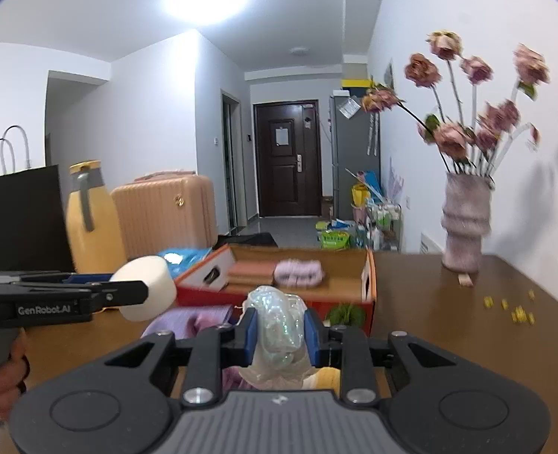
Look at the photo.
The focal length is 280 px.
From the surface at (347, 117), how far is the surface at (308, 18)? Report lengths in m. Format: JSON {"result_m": 1.284}
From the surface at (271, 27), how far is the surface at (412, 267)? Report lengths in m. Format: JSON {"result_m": 3.266}
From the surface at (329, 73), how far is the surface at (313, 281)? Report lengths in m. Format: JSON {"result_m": 4.530}
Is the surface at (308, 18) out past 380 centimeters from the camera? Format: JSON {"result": false}
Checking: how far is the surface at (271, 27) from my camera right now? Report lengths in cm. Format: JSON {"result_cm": 268.9}
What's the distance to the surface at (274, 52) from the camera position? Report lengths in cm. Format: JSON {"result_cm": 348.7}
